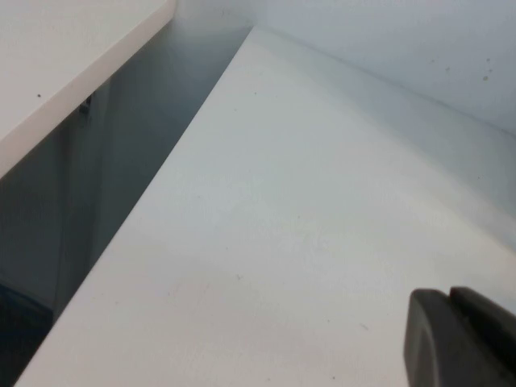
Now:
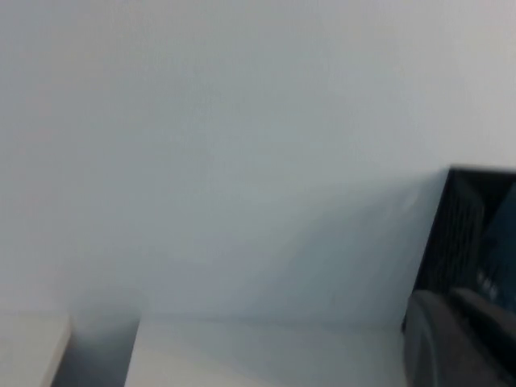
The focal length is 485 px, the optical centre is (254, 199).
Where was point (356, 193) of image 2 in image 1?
out of view
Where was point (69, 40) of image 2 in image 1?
out of view
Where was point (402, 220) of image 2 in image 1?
out of view
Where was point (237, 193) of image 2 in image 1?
out of view
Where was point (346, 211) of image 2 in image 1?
out of view
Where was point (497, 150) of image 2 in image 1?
out of view
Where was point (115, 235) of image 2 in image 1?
out of view
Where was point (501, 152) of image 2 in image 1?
out of view
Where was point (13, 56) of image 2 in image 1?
out of view
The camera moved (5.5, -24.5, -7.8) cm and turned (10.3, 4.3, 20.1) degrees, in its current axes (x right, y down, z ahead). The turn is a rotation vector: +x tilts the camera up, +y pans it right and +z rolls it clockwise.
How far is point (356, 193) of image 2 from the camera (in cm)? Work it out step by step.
Same point in image 1: out of view, so can't triangulate
Depth by eye ≈ 59.4 cm
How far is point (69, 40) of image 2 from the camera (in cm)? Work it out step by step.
Same point in image 1: out of view, so can't triangulate
Depth by eye ≈ 48.2 cm
